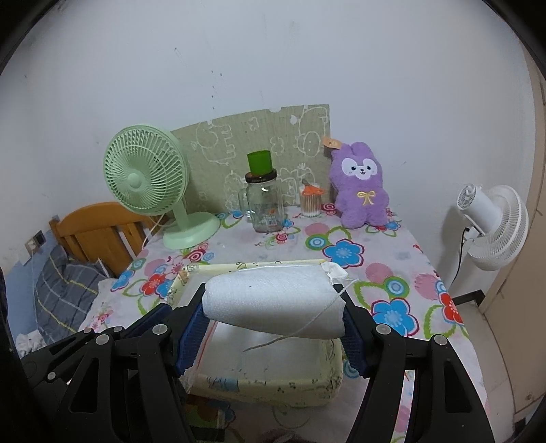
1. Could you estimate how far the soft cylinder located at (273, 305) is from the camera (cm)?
I'd estimate 9.1 cm.
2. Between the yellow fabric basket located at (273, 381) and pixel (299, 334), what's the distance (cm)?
I get 8.5 cm.
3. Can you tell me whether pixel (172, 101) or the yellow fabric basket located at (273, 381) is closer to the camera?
Looks like the yellow fabric basket located at (273, 381).
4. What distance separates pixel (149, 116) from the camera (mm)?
The camera is 491 mm from pixel (149, 116).
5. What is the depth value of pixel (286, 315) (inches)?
Its depth is about 3.5 in.
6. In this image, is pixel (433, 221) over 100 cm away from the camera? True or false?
False
